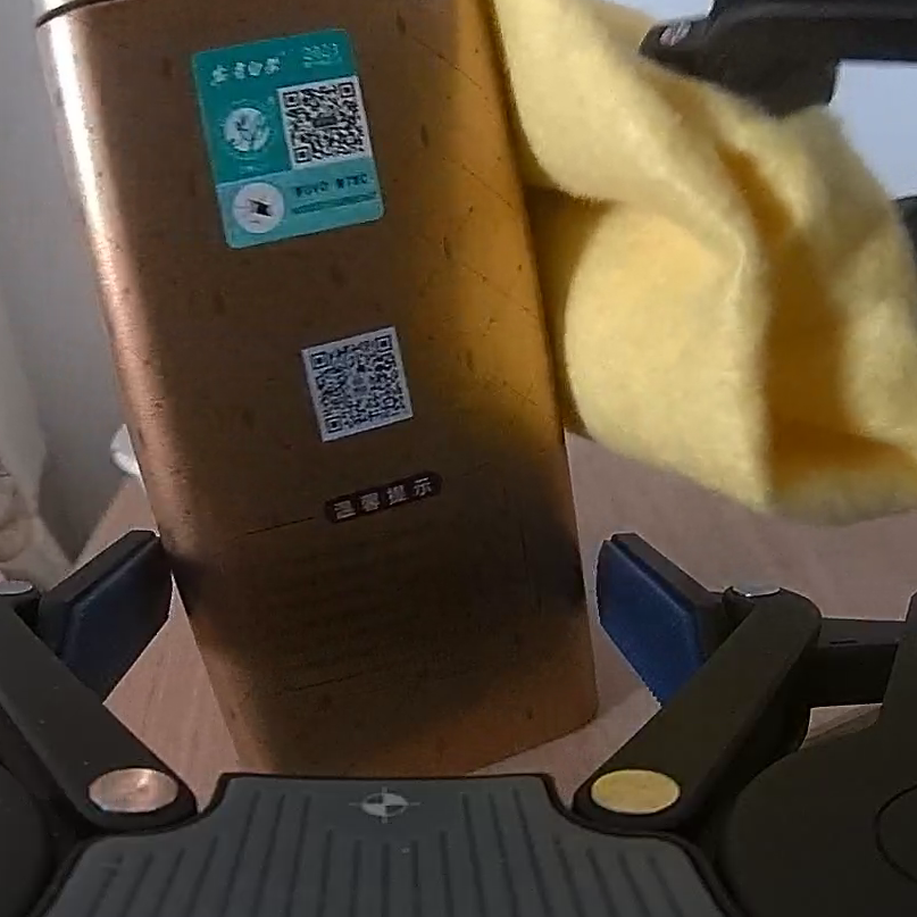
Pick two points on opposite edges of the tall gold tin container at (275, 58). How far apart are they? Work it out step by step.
Physical size: about 5.9 cm
Edge pixels: (111, 339), (529, 244)
Apparent size = sqrt((529 - 111)^2 + (339 - 244)^2) = 429 px
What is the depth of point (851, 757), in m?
0.063
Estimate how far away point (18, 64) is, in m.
0.599
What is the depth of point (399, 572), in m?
0.126
